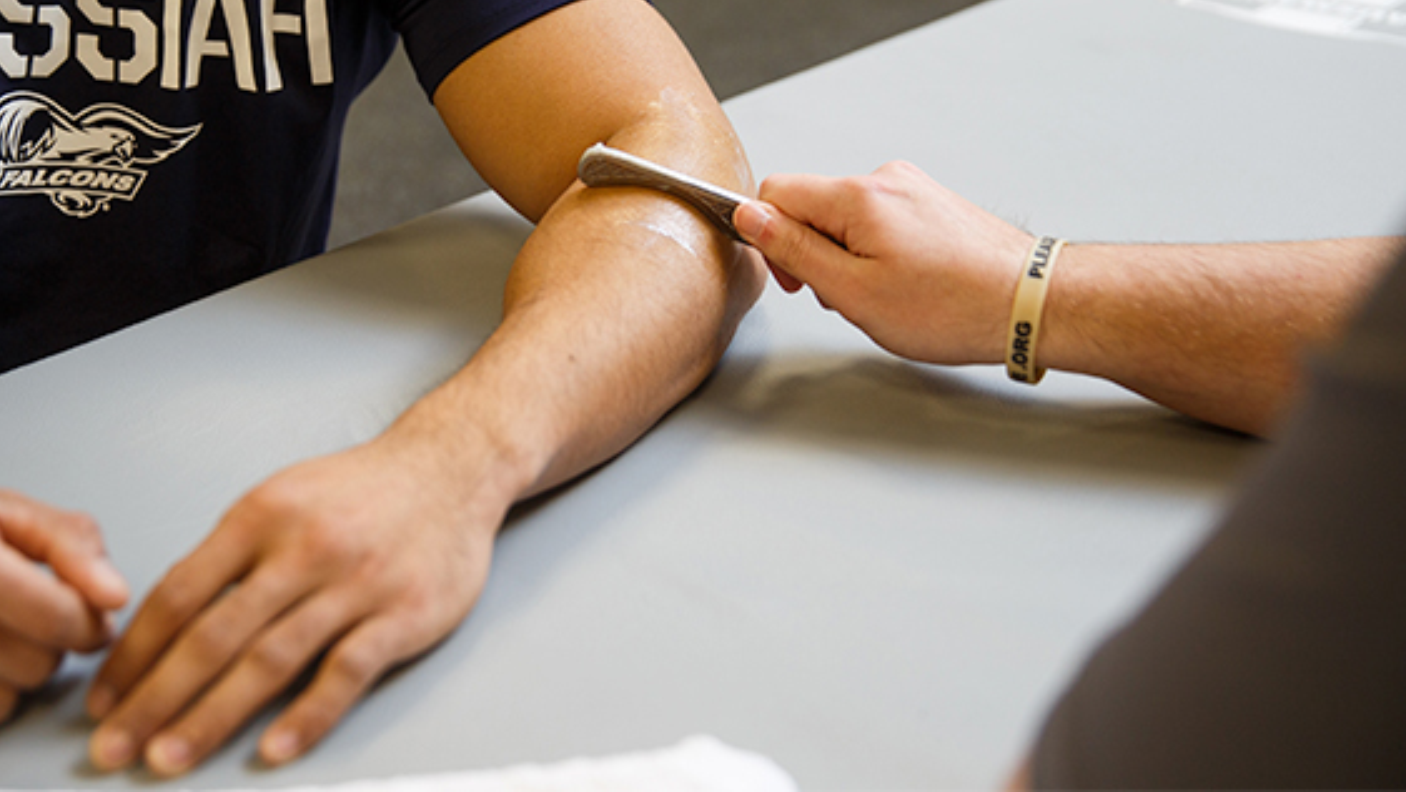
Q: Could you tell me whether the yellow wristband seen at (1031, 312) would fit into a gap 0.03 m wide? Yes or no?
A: yes
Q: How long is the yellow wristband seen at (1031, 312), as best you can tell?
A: Estimated 0.063 m.
